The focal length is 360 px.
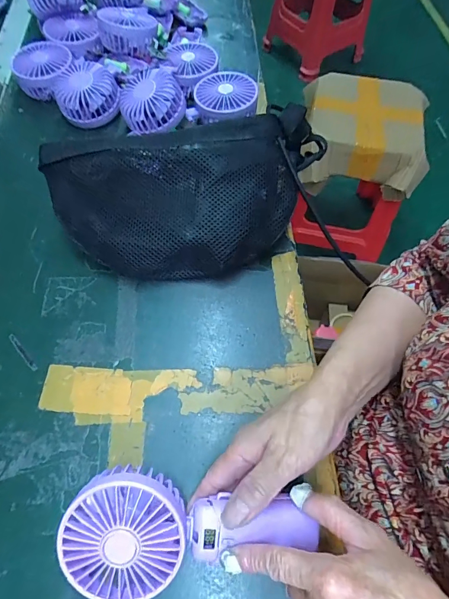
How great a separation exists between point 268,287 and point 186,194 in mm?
133

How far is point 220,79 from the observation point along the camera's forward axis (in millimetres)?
522

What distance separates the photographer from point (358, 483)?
336mm

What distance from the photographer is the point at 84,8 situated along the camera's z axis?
0.583m

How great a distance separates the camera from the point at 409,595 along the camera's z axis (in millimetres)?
202

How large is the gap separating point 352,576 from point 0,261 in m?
0.449

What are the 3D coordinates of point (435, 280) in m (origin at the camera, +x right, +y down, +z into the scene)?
(0.192, -0.017, 0.331)

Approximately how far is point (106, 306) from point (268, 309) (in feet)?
0.576

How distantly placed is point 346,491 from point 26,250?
1.431 ft

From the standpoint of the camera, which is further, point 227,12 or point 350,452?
point 227,12

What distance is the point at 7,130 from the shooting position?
0.532 m

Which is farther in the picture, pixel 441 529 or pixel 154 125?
pixel 154 125

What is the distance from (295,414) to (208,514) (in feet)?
0.314

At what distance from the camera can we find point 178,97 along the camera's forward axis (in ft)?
1.610

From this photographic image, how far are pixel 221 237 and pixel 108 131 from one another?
28.9 centimetres

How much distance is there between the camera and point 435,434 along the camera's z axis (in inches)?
9.91

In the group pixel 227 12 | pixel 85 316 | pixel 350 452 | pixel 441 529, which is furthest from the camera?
pixel 227 12

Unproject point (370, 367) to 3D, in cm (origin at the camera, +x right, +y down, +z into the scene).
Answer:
(11.9, 5.5, 29.4)

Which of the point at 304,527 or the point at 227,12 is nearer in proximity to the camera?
the point at 304,527

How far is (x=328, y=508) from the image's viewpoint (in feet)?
0.814

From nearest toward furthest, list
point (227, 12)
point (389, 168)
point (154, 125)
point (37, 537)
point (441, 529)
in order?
point (441, 529), point (37, 537), point (154, 125), point (227, 12), point (389, 168)

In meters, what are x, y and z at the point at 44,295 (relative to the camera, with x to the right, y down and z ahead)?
(-0.200, -0.004, 0.399)

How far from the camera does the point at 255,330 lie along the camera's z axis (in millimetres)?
380
